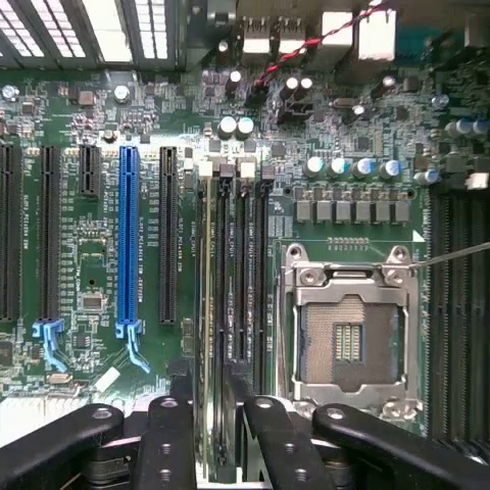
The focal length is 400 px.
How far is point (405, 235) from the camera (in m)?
0.213
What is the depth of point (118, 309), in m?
0.201
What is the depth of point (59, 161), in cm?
21.0
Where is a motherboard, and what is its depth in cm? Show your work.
Location: (194, 216)
Edge pixels: (208, 68), (212, 446)
Apparent span = sqrt((212 - 208)^2 + (446 - 68)^2) = 378 px
Actual span ≈ 19.7 cm
Distance = focal length * actual span / apparent span = 400 * 19.7 / 378 = 20.8 cm
